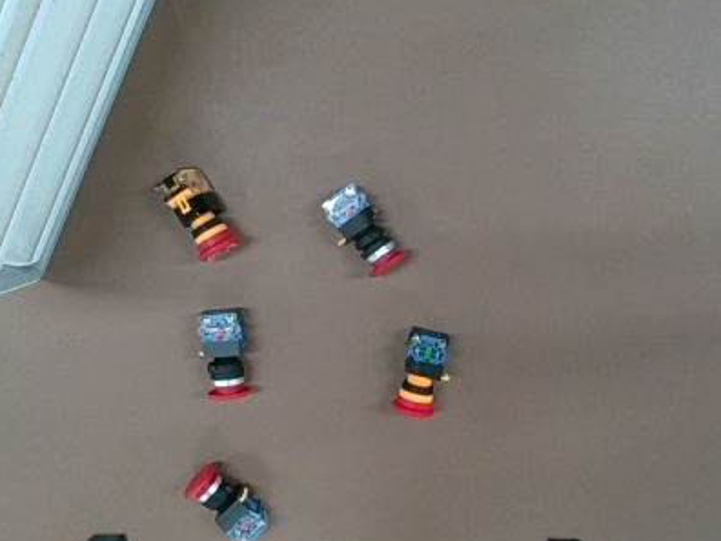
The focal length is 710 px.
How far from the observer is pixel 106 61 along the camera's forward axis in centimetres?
58.0

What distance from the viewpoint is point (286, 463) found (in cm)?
65.8

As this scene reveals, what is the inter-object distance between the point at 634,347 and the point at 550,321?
8.2 centimetres

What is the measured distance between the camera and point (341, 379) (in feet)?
2.12

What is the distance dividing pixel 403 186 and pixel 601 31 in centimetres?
21.1

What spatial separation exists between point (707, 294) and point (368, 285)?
0.31 m

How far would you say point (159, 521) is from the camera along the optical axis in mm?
668

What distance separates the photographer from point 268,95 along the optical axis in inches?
24.13

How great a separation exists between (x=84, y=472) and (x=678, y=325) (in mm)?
570

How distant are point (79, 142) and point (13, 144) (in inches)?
3.72

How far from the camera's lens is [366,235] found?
1.970 feet

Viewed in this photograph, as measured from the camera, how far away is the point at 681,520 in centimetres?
66.0

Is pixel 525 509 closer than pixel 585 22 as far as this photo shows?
No

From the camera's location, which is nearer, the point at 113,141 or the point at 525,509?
the point at 113,141

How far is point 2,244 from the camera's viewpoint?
54.6 centimetres

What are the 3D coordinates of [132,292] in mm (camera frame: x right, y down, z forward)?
(-205, 20, 638)

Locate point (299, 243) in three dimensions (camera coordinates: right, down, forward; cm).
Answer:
(-5.4, -2.3, 62.9)

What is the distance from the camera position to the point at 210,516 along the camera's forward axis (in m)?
0.67

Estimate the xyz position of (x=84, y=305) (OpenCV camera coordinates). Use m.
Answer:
(-0.248, 0.032, 0.640)

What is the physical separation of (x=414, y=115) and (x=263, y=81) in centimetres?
13.2
